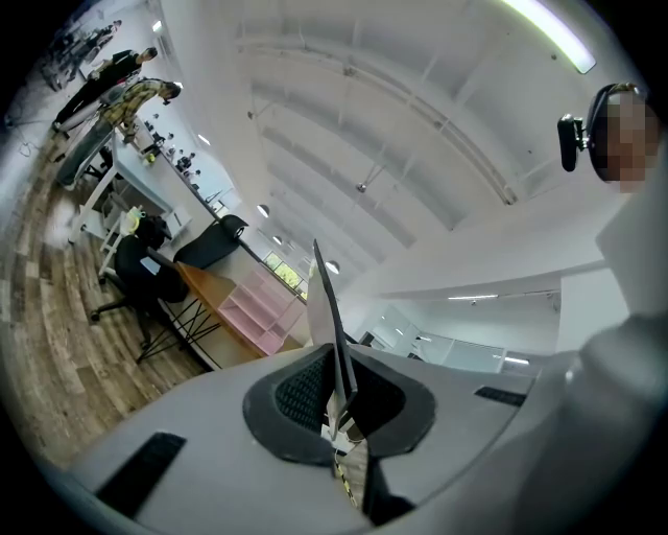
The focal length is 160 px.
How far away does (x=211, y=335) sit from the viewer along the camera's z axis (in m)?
0.89

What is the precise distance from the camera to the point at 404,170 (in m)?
2.38

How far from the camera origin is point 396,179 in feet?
8.27

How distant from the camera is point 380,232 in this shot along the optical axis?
408.9 cm

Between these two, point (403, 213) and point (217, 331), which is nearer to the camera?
point (217, 331)

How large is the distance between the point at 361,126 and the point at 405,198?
5.070 ft

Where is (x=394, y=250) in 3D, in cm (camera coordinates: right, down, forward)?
(161.5, -43.3, 420.6)

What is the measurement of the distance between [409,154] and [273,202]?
18.871 ft

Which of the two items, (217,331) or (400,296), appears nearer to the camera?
(217,331)

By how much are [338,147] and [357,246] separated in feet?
9.92

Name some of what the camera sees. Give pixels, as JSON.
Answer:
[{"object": "notebook", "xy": [325, 312]}]

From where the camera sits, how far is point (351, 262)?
6231mm

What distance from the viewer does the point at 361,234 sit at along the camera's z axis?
15.205 ft

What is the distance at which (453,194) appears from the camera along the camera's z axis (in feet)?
6.88

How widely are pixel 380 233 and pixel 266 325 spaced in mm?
3968

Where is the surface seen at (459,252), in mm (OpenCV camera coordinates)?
(1799, -196, 1941)

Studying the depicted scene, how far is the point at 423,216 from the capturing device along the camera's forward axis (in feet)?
9.26
